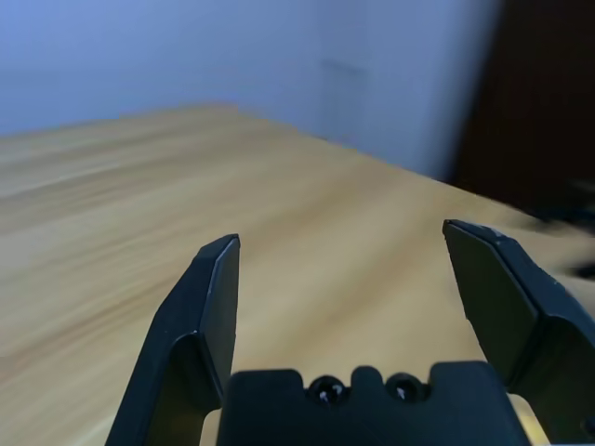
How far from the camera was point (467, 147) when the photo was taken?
1160mm

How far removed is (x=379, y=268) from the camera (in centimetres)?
52.1

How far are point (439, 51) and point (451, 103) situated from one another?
6.16 inches

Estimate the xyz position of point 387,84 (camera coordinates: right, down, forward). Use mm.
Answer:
(283, -443, 1156)

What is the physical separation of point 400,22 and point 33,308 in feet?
3.614

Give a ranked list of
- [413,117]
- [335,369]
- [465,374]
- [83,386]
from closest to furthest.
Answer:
[465,374] < [83,386] < [335,369] < [413,117]

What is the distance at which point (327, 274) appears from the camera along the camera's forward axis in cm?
49.4

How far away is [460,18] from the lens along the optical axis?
0.990 m

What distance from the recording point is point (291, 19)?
102.1 centimetres

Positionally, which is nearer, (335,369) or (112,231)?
(335,369)

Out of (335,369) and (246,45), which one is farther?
(246,45)

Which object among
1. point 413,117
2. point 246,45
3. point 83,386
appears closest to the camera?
point 83,386

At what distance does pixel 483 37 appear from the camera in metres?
1.000

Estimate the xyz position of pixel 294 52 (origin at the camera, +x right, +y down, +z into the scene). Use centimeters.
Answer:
(-0.9, -50.6, 107.8)

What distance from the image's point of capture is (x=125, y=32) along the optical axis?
29.22 inches

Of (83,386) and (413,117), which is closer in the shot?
(83,386)

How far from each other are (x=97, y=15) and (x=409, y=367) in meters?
0.807

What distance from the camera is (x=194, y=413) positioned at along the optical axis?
0.080 m

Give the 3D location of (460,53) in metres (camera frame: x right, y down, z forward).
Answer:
(0.461, -0.483, 1.031)

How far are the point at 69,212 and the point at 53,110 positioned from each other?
321 mm

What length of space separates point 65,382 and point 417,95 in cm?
113.4

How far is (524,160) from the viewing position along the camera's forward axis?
1.094m
